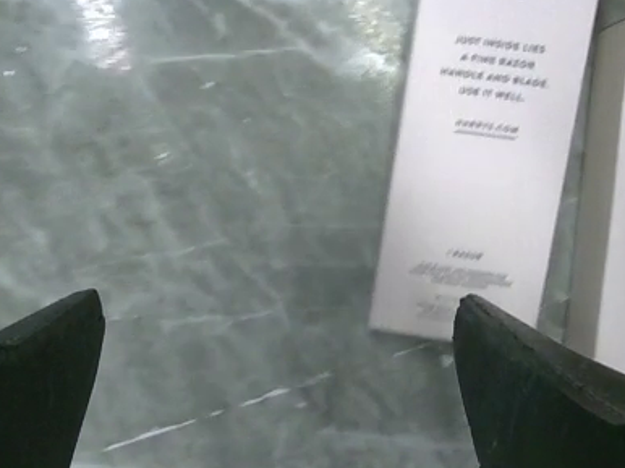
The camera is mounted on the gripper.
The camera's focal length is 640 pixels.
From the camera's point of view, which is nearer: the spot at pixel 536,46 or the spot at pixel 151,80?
the spot at pixel 536,46

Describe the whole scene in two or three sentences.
The camera looks down on a glossy grey-green surface with pale, marble-like veins and some bright reflections near the top. A white rectangular package with dark printed text sits on the right, next to another pale object that is partly cut off by the right edge. Two dark gripper fingers reach in from the lower left and lower right, with nothing visible held between them.

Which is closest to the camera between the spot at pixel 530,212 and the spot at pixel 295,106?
the spot at pixel 530,212

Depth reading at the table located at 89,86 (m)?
0.248 m

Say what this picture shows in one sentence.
A white razor package with printed text lies on a grey-green marbled surface, with another pale object beside it at the right edge and two dark gripper fingers in the lower corners.

